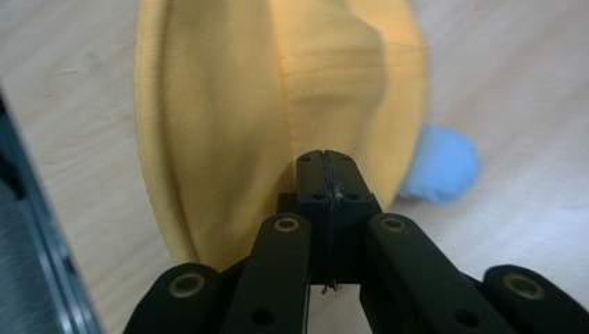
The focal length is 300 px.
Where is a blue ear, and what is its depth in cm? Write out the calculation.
Location: (445, 170)
Edge pixels: (431, 202), (457, 132)
Apparent size = √((457 - 431)² + (202 - 132)²) = 75 px
True size ≈ 4.2 cm
Distance from the camera = focal length · true size / apparent size = 300 · 4.2 / 75 = 16.8 cm
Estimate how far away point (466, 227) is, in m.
0.157
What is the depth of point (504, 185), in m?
0.158
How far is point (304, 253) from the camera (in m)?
0.065
